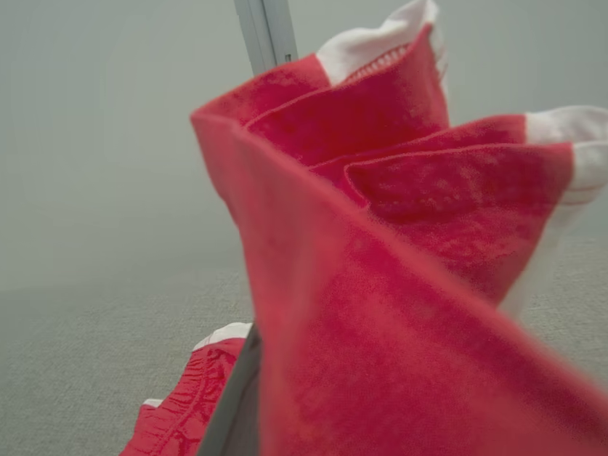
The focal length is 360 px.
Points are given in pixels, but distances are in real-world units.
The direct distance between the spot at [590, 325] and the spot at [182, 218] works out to 24.5 inches.
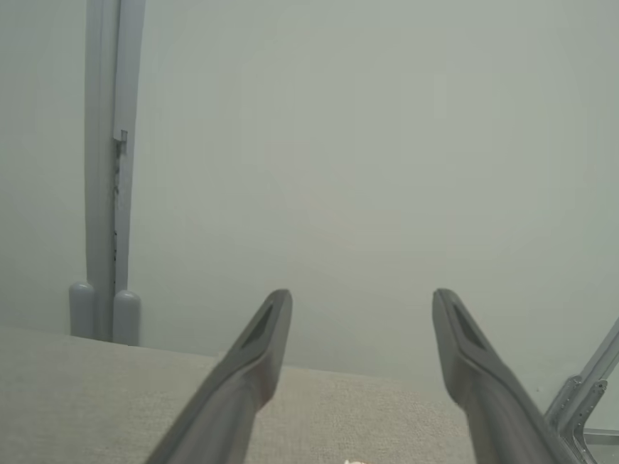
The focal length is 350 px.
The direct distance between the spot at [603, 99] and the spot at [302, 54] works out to 18.9 inches.
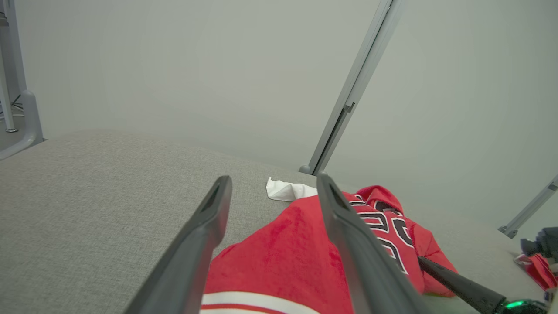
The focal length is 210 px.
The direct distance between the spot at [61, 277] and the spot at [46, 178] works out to 6.0 inches.
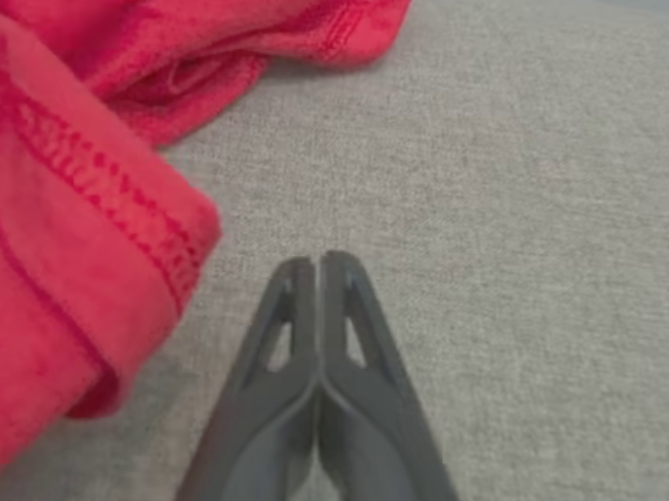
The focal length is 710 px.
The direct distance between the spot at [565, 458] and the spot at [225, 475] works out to 3.2 inches.
